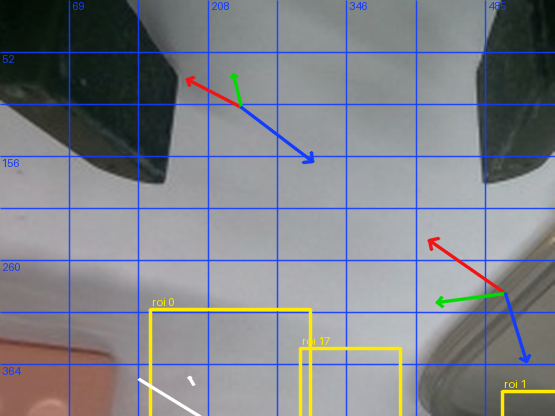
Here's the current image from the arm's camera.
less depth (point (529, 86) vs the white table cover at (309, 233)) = Point (529, 86).
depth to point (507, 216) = 5.6 inches.
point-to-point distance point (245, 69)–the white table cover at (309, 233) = 1.9 inches.
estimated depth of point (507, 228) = 5.7 inches.
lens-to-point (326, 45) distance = 4.3 inches.
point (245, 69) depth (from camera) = 4.4 inches.
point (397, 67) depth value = 4.4 inches.
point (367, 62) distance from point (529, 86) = 2.0 inches.
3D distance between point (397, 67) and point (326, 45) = 0.7 inches.
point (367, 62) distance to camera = 4.4 inches.
